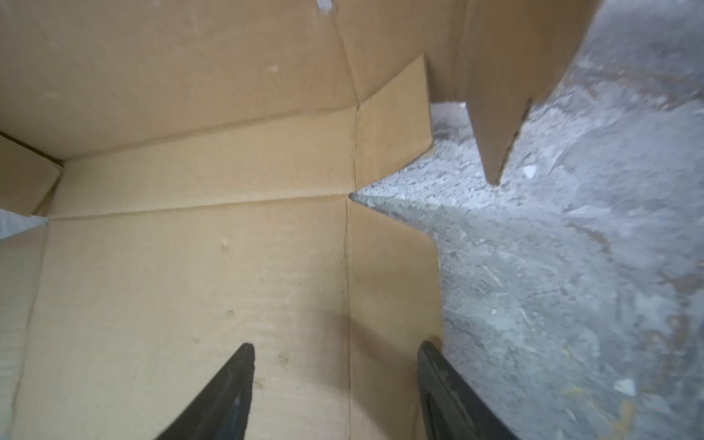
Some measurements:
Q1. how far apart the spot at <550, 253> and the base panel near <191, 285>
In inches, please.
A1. 7.5 inches.

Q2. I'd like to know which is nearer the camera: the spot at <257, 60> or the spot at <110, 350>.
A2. The spot at <257, 60>.

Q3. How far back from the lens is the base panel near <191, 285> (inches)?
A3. 6.1 inches.

